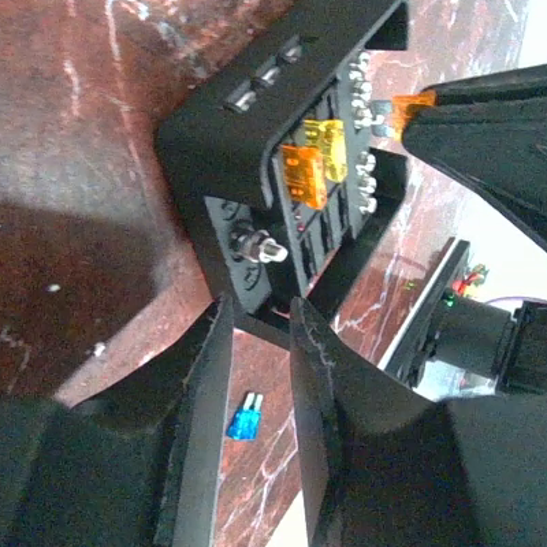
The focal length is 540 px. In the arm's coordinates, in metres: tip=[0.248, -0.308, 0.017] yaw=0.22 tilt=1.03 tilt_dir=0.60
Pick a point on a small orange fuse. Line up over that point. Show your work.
Small orange fuse: at (302, 160)
Going straight down, the gripper lands at: (185, 279)
Gap right in the picture ≈ 0.017 m
Gap up in the picture ≈ 0.038 m
Picture right, in the arm's axes = (cos(yaw), sin(yaw)) = (cos(0.22), sin(0.22)) = (0.976, 0.218)
Picture up, in the arm's axes = (-sin(yaw), cos(yaw)) = (-0.218, 0.976)
Move = gap right * picture right + gap up * picture up = 0.017 * (0.976, 0.218) + 0.038 * (-0.218, 0.976) = (0.008, 0.041) m
Target = tip + move = (0.248, -0.308) + (0.008, 0.041) = (0.256, -0.267) m
Length of the move = sqrt(0.008^2 + 0.041^2) = 0.042 m
Lined up before moving (within 0.02 m)? 0.042 >= 0.02, so no
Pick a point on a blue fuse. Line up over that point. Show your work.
Blue fuse: at (244, 424)
Going straight down, the gripper lands at: (185, 279)
Gap right in the picture ≈ 0.020 m
Gap up in the picture ≈ -0.083 m
Picture right, in the arm's axes = (cos(yaw), sin(yaw)) = (cos(0.22), sin(0.22)) = (0.976, 0.218)
Picture up, in the arm's axes = (-sin(yaw), cos(yaw)) = (-0.218, 0.976)
Move = gap right * picture right + gap up * picture up = 0.020 * (0.976, 0.218) + (-0.083) * (-0.218, 0.976) = (0.038, -0.077) m
Target = tip + move = (0.248, -0.308) + (0.038, -0.077) = (0.286, -0.385) m
Length of the move = sqrt(0.038^2 + (-0.077)^2) = 0.086 m
Lined up before moving (within 0.02 m)? 0.086 >= 0.02, so no
